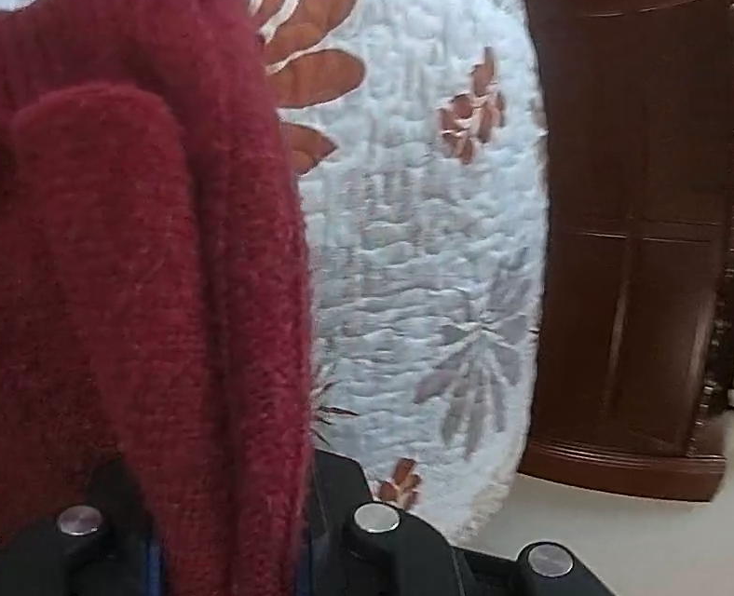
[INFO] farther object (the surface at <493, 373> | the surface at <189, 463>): the surface at <493, 373>
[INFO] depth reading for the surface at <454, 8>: 301 mm
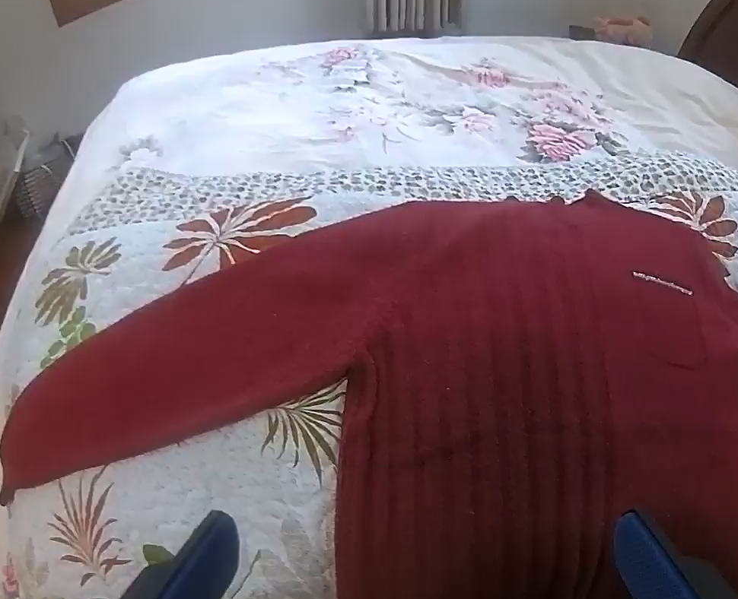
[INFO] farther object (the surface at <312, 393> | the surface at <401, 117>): the surface at <401, 117>
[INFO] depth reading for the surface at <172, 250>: 458 mm
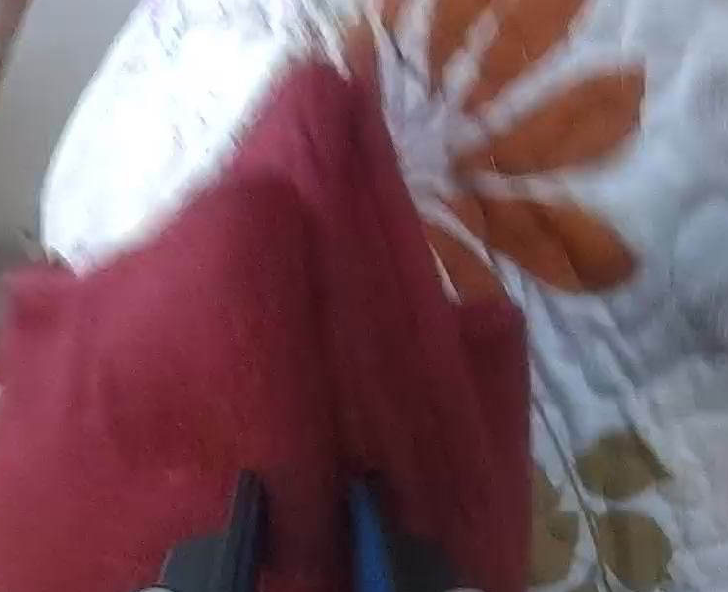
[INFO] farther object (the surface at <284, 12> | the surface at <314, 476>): the surface at <284, 12>
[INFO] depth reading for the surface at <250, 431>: 115 mm
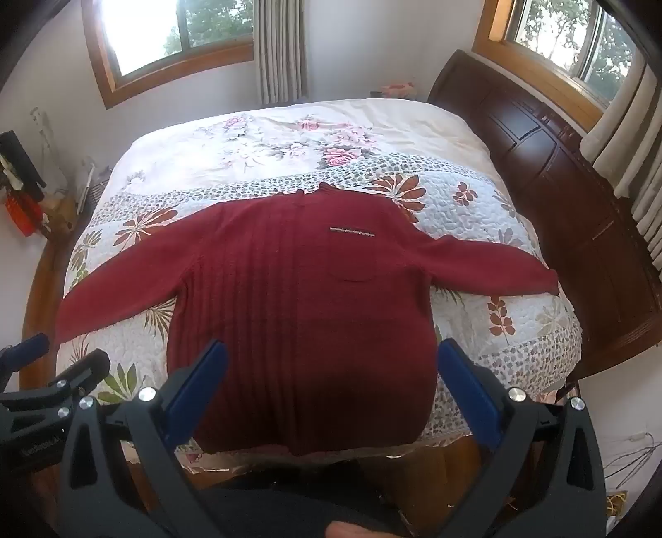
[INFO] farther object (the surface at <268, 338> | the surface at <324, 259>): the surface at <324, 259>
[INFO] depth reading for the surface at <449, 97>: 1099 mm
